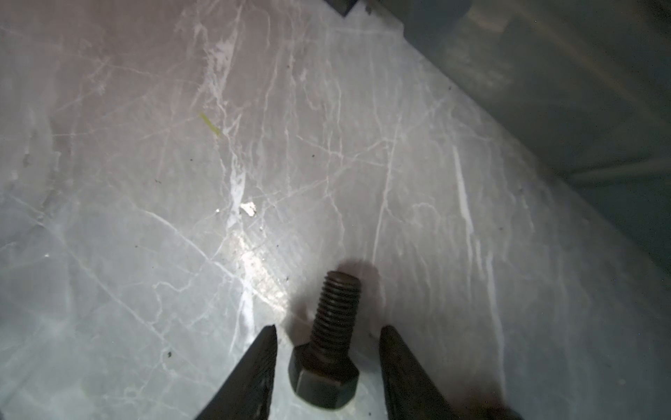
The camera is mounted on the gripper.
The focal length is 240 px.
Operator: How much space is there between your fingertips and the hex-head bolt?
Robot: 0.012 m
